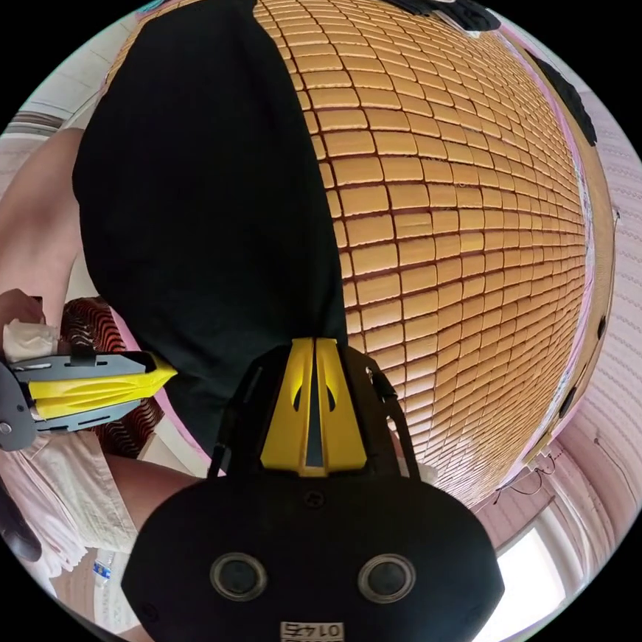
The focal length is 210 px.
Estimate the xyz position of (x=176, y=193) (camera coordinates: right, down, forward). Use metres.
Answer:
(-0.110, -0.101, 0.119)

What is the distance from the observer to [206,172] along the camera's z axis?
0.117m

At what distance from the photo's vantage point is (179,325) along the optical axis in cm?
15.6

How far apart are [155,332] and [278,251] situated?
135 mm

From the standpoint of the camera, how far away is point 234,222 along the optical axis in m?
0.137

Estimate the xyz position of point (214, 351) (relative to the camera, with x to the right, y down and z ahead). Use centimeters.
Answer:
(-9.5, 2.6, 16.7)

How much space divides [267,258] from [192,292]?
0.226 feet

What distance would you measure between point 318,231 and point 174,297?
0.427ft

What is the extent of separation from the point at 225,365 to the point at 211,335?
0.105ft

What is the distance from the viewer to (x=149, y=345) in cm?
15.5

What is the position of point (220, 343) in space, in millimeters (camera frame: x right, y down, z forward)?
(-87, 18, 166)

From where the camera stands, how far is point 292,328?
0.562ft

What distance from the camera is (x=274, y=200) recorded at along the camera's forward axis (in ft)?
0.445

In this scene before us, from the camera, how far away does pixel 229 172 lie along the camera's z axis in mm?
121

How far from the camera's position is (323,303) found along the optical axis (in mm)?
167

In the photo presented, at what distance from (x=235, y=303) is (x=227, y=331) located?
0.026 m

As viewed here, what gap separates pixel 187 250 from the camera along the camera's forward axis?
0.452ft

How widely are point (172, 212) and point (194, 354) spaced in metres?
0.123
